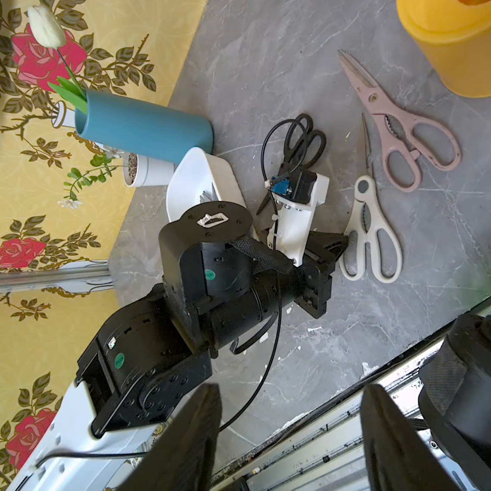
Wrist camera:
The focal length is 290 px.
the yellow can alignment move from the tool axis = Right by 13 cm, then up by 12 cm.
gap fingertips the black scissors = 38 cm.
